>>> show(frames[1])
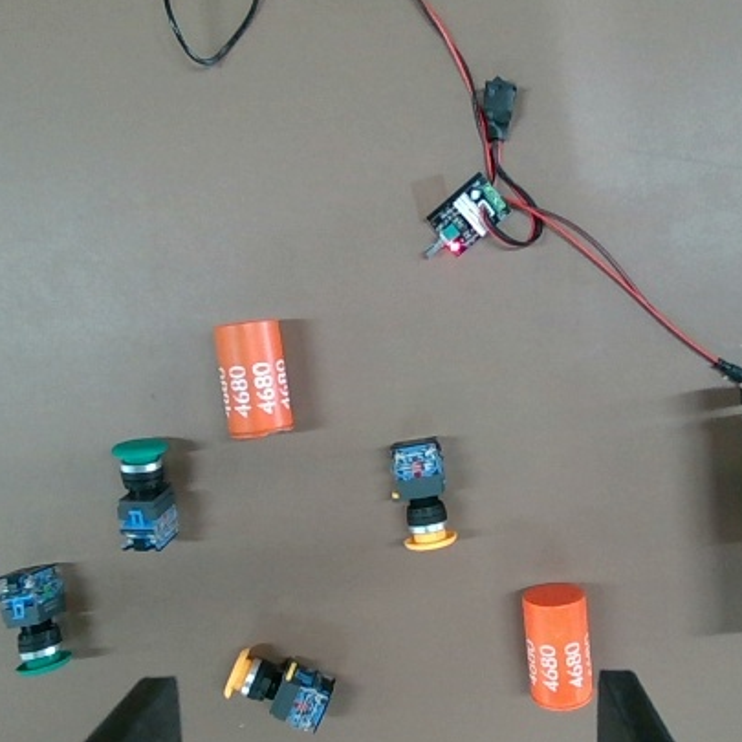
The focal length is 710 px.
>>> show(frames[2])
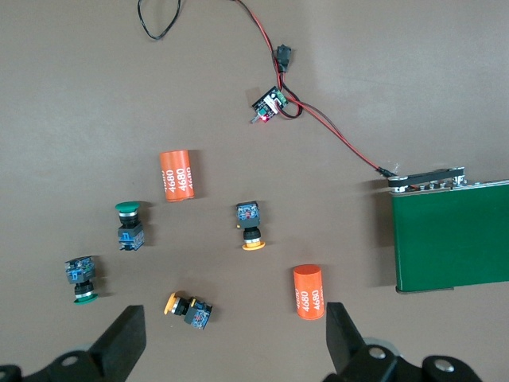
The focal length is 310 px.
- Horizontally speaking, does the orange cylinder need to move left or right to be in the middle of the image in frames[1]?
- Right.
